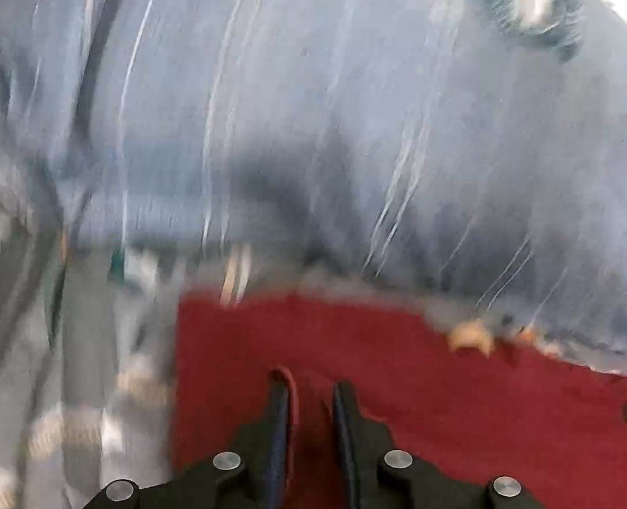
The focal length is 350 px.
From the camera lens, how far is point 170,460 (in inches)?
5.17

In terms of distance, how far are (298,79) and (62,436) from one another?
26.7 cm

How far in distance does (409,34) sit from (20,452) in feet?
1.215

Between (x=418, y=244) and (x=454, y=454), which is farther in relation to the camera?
(x=418, y=244)

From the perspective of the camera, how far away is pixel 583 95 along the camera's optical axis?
263 mm

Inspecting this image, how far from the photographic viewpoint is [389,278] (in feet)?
1.007

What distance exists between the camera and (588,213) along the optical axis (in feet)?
0.994

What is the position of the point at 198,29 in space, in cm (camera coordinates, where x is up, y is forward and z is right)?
(16.5, 21.3, -8.0)

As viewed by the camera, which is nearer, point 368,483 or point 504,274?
point 368,483

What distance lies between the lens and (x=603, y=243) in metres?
0.317

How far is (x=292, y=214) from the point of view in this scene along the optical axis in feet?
0.882

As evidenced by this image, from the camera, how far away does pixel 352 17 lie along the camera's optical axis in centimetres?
22.2

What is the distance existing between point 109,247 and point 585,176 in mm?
455

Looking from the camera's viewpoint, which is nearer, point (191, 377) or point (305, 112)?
point (191, 377)

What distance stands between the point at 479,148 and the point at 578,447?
0.249 m

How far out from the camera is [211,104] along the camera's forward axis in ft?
0.756

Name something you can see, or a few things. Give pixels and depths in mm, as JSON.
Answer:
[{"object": "dark red garment", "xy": [449, 415], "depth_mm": 185}, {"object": "large blue plaid pillow", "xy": [334, 110], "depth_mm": 243}]

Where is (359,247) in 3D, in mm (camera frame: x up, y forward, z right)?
(6, 288, 37)
